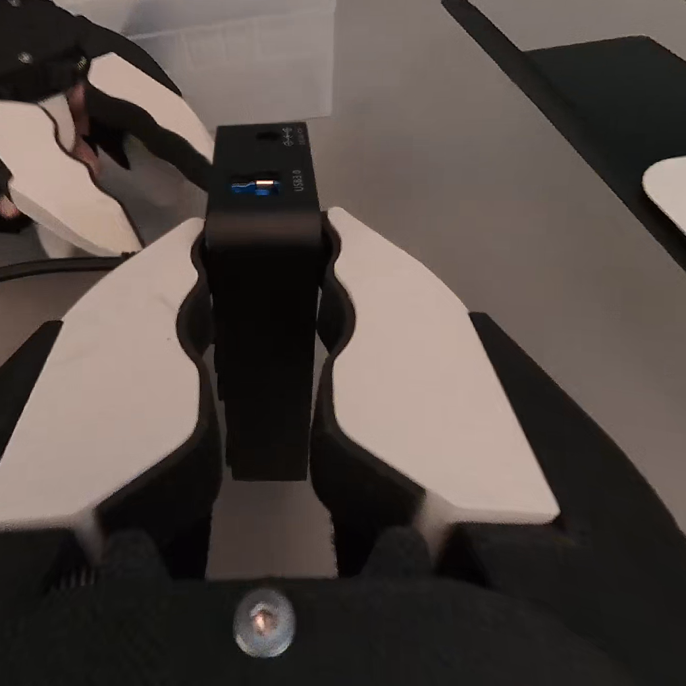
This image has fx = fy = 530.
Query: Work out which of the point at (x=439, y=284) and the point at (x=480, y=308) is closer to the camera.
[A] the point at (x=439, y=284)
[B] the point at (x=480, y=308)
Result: A
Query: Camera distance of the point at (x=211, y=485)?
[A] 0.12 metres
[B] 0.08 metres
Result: B
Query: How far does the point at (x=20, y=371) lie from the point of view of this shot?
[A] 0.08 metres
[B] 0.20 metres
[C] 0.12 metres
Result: A
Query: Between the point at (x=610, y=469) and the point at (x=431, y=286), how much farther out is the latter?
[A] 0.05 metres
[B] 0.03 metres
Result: B
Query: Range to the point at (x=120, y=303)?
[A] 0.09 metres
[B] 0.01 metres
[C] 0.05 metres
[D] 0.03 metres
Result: A
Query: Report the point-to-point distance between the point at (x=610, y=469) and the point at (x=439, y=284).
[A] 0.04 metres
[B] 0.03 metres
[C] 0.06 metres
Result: A
